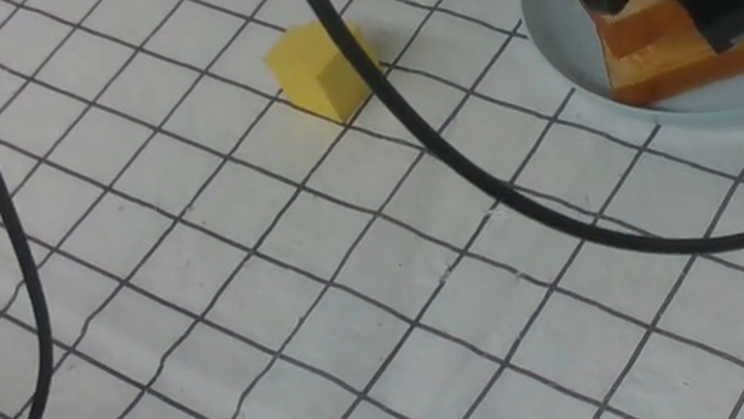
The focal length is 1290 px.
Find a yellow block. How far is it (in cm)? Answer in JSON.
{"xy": [318, 77], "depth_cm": 61.5}
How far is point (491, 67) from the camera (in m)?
0.638
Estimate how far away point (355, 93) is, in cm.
63.8
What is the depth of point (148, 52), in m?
0.709
